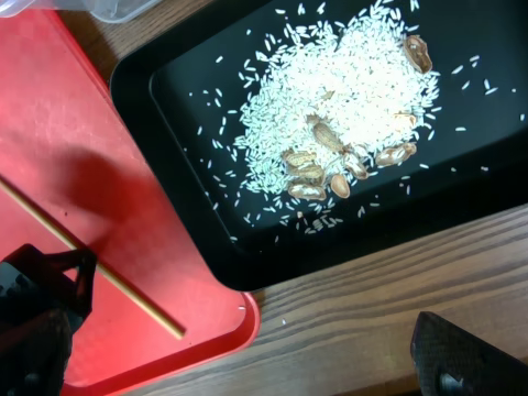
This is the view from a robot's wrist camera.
### Is the black tray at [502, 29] right of the gripper or left of it?
A: right
B: left
A: right

### How far in the gripper's pointing direction does the black tray lie beyond the fingertips?
A: 8.5 cm
B: 16.6 cm
B: 16.6 cm

### Teleop question: on the wrist feed, do I drive up or down to aim at the black tray?
A: down
B: up
B: up

